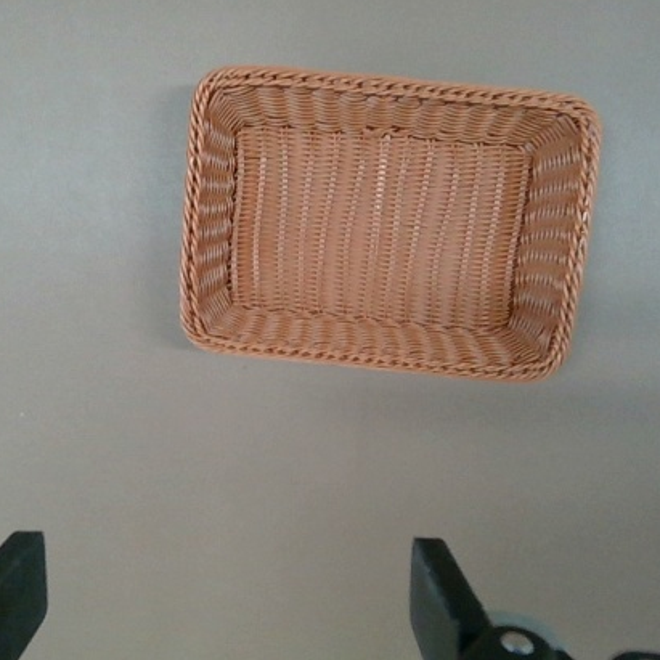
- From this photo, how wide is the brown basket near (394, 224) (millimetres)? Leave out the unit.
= 243
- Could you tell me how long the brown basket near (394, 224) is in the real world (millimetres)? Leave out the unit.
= 346
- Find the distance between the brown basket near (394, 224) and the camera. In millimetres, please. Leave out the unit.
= 593
